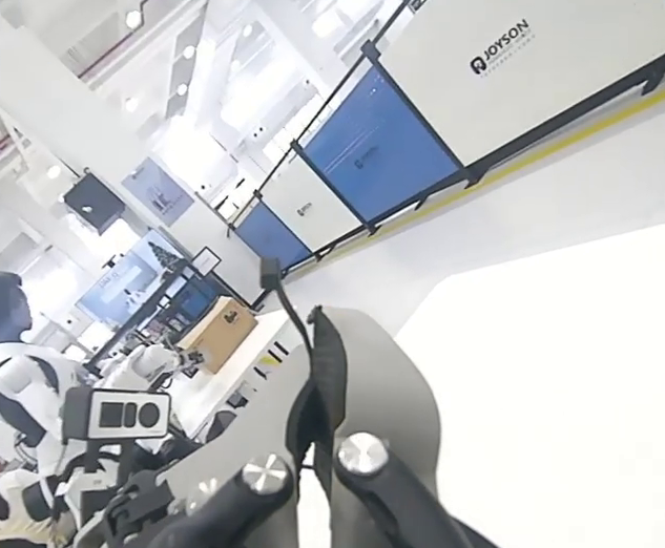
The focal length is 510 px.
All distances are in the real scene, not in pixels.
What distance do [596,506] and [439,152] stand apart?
3.126 metres

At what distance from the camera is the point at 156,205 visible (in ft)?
15.180

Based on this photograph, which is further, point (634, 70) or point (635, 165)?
point (634, 70)

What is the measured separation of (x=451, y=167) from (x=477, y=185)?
0.221 m

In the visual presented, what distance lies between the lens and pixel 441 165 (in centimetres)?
330.2

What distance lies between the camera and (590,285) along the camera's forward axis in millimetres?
489

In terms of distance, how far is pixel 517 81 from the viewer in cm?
258.5

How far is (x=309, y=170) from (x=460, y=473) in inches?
157.74

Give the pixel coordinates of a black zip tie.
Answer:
(274, 276)

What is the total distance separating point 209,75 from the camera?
20.451 feet

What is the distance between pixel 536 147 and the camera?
2.849m

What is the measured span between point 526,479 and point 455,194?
3.146 m

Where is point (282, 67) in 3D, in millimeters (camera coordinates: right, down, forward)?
(-588, -2524, 6441)

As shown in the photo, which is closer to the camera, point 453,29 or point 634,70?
point 634,70

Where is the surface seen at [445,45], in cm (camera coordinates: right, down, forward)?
(60.7, -116.0, 271.1)

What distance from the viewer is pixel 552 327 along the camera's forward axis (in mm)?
485

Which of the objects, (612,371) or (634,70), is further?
(634,70)

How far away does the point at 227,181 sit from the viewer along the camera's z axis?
246.80 inches
